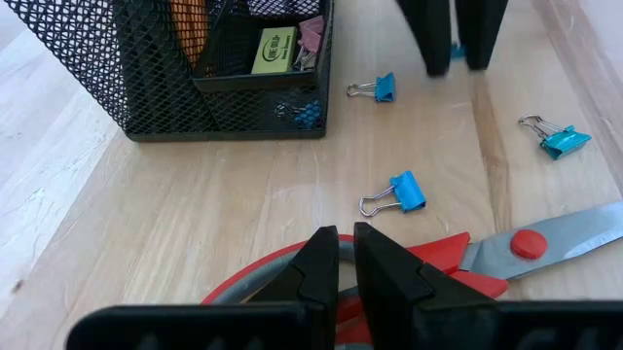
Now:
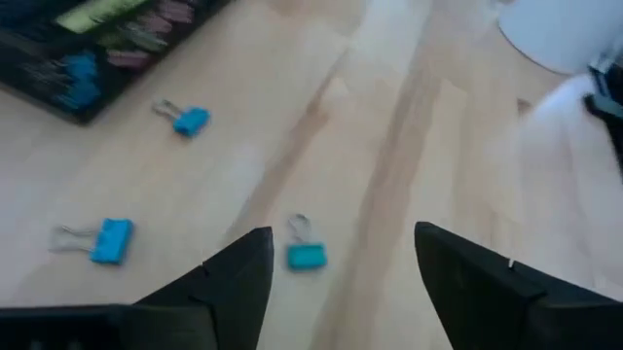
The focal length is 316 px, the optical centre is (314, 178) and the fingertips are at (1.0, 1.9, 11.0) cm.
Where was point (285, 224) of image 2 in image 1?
[518, 126]
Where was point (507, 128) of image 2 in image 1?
out of view
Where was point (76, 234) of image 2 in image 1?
[374, 199]
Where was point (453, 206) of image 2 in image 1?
out of view
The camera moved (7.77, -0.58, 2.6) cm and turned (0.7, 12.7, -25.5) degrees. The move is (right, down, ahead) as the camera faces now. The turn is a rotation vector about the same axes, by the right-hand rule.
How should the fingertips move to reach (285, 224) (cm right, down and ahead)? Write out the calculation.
In image 1: (518, 126)
Lens distortion: small
With the camera's turn undone = (518, 126) rotated by (-0.7, -12.7, 25.5) degrees = (433, 204)
Disparity in x = 433 - 285 = 148 px
Pixels from centre = 433 - 314 = 119 px
Depth = (focal length * move right - pixels from centre * move ahead) / disparity = (316 * 7.77 - 119 * 2.6) / 148 = (2455.32 - 309.4) / 148 = 2145.92 / 148 = 14.5 cm
Right of the camera = (x - centre x) * depth / focal length = (285 - 314) * 14.5 / 316 = -1.3 cm
Down from the camera = (y - centre y) * depth / focal length = (224 - 178) * 14.5 / 316 = 2.1 cm
From the fingertips = (right, down, depth) - fingertips = (-1.3, 2.1, 14.5) - (1.0, 1.9, 11.0) = (-2.3, 0.2, 3.5) cm
Would closing now pinch that exact spot? no
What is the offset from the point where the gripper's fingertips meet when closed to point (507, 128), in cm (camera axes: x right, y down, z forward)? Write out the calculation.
In image 1: out of view, so can't triangulate
Depth: about 23.5 cm
Right of the camera = (x - centre x) * depth / focal length = (507 - 314) * 23.5 / 316 = 14.4 cm
Down from the camera = (y - centre y) * depth / focal length = (128 - 178) * 23.5 / 316 = -3.7 cm
From the fingertips = (right, down, depth) - fingertips = (14.4, -3.7, 23.5) - (1.0, 1.9, 11.0) = (13.4, -5.6, 12.5) cm
Would closing now pinch that exact spot? no
